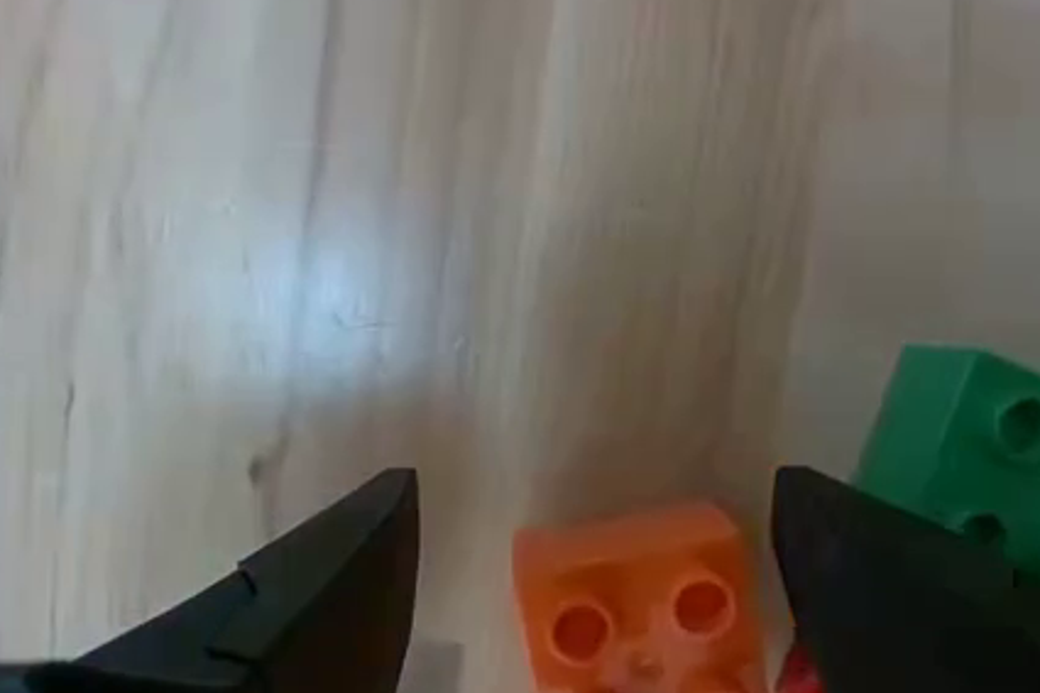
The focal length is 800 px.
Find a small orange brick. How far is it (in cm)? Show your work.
Pixel: (642, 672)
Edges: (530, 664), (754, 628)
Size in the image = sqrt((754 - 530)**2 + (664 - 628)**2) = 227 px
Actual size ~ 3.1 cm
Depth = focal length * actual size / size in the image = 800 * 3.1 / 227 = 10.9 cm
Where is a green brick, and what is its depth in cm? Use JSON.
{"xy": [1036, 473], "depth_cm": 10.6}
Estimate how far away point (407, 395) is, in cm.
12.3
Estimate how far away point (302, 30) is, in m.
0.118
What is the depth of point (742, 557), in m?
0.107
